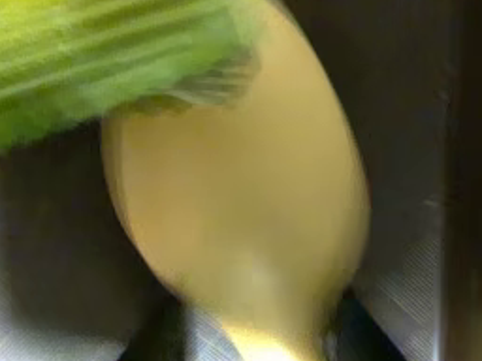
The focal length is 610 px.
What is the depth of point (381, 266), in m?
0.098
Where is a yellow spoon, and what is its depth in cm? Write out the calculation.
Location: (238, 179)
Edge pixels: (172, 289), (366, 199)
Apparent size = √((366 - 172)² + (289 - 199)²) = 214 px
Actual size ≈ 3.1 cm
Depth = focal length × actual size / apparent size = 610 × 3.1 / 214 = 8.8 cm
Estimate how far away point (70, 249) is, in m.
0.092
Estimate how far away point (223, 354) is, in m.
0.093
